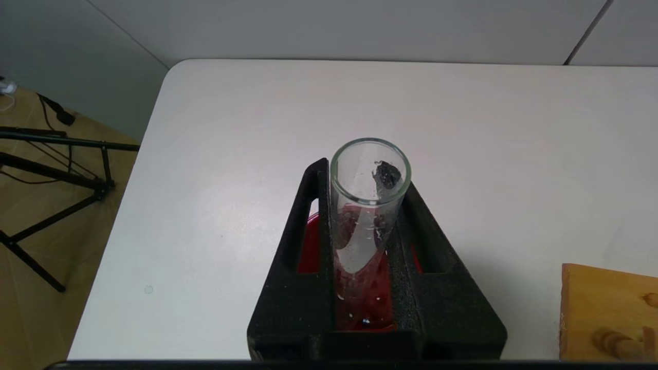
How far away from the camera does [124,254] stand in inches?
12.79

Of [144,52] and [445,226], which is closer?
[445,226]

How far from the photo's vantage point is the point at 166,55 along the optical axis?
0.38 meters

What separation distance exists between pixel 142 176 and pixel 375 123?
0.806 ft

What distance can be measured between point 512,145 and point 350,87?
148 mm

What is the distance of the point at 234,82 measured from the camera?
35.2 cm

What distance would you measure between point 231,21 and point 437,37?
0.18 metres

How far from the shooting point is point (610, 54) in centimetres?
24.6

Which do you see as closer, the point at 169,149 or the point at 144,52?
the point at 169,149

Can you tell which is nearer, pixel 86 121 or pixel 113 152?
pixel 113 152

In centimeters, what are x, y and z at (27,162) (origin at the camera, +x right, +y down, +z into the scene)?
(-98.3, -6.5, 108.1)

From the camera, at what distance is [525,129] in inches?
10.37

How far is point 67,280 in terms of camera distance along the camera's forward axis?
1307mm

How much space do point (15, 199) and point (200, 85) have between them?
175.4 centimetres

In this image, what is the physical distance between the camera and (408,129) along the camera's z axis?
0.945 ft

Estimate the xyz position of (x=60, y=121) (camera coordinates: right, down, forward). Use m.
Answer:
(-1.263, -0.292, 1.562)

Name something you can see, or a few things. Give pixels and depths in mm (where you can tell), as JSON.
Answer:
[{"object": "empty clear test tube", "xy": [360, 232]}, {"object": "black stand", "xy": [55, 173], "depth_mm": 1168}, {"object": "dark red cup", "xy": [308, 246]}]

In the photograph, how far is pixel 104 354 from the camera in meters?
0.30
